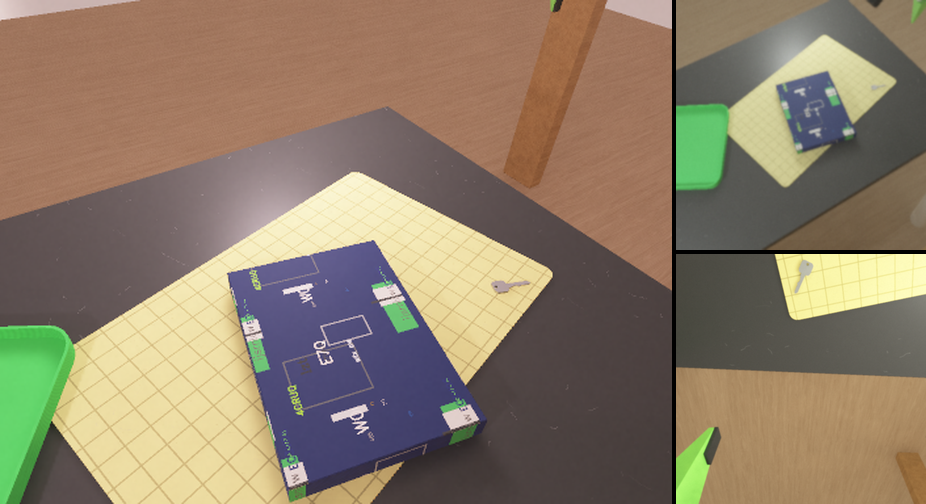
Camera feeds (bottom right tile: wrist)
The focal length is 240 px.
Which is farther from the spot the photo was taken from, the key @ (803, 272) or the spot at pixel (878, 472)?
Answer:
The spot at pixel (878, 472).
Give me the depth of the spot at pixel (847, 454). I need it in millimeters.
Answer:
Approximately 1935 millimeters.
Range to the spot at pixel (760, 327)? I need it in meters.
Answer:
Approximately 0.407 meters.
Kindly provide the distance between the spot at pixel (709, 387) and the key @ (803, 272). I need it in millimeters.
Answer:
Approximately 1365 millimeters.
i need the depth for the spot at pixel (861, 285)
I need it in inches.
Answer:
Approximately 14.5 inches.
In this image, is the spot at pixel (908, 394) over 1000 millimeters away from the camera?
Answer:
Yep.
